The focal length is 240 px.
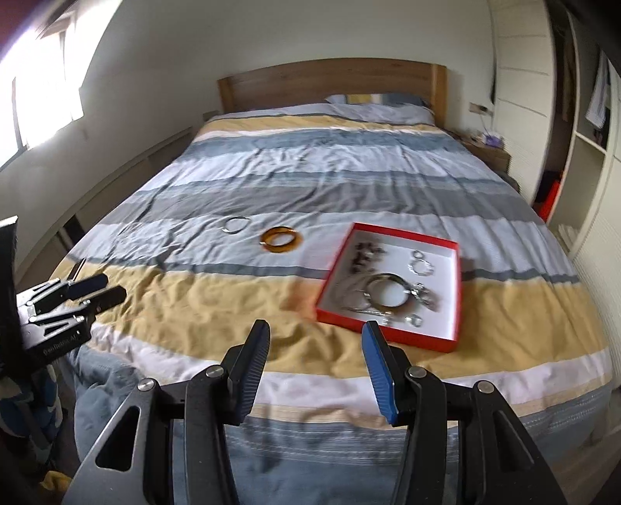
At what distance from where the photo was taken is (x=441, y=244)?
0.395 metres

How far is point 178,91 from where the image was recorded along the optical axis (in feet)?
5.026

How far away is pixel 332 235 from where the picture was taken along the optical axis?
19.04 inches

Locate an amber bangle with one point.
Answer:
(282,241)

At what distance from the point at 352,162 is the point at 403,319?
0.625 m

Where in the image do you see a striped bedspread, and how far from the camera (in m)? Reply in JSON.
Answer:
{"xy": [217, 295], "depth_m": 0.389}

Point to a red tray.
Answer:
(388, 334)

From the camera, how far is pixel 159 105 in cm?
138.3

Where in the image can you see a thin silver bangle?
(235, 225)

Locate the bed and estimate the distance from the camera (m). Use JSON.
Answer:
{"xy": [349, 163], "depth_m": 0.775}

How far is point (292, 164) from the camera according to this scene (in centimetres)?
81.2

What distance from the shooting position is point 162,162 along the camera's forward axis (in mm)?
1610

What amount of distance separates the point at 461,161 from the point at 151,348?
3.664ft

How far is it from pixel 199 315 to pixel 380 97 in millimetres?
1792

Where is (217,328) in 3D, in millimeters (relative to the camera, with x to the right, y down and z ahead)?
(-149, 96, 332)

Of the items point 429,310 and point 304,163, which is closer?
point 429,310

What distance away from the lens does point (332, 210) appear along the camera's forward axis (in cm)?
54.9

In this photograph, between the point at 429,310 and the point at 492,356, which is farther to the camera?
the point at 429,310

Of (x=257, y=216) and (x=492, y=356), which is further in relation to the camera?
(x=257, y=216)

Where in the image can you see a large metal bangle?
[388,289]

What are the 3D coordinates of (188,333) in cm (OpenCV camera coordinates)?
(-20.2, 10.9, 33.0)

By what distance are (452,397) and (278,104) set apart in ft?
6.770

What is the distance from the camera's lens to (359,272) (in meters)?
0.404
